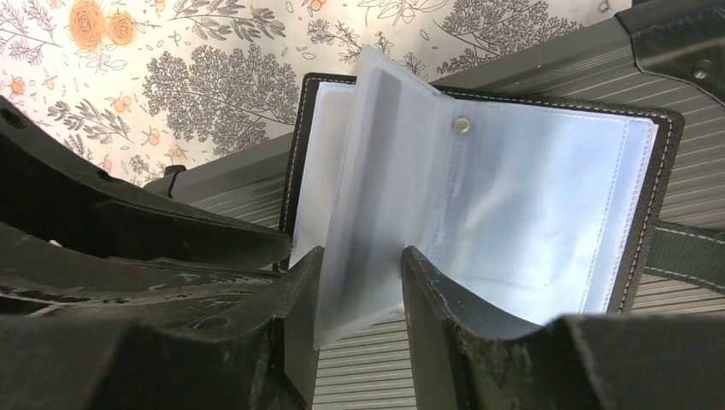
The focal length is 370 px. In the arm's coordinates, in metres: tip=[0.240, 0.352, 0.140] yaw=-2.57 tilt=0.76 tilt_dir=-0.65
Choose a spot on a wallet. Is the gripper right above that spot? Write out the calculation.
Wallet: at (512, 183)
Spot straight below the gripper: (363, 254)
Gap right in the picture ≈ 0.056 m
Gap up in the picture ≈ 0.028 m
Picture right, in the arm's axes = (cos(yaw), sin(yaw)) = (cos(-2.57), sin(-2.57)) = (-0.841, -0.541)
Picture up, in the arm's axes = (-sin(yaw), cos(yaw)) = (0.541, -0.841)
Move = gap right × picture right + gap up × picture up = 0.056 × (-0.841, -0.541) + 0.028 × (0.541, -0.841) = (-0.032, -0.054) m
New position = tip + move = (0.240, 0.352) + (-0.032, -0.054) = (0.208, 0.298) m
Length of the move = √((-0.032)² + (-0.054)²) = 0.063 m
Lined up (within 0.02 m)? 0.063 ≥ 0.02, so no
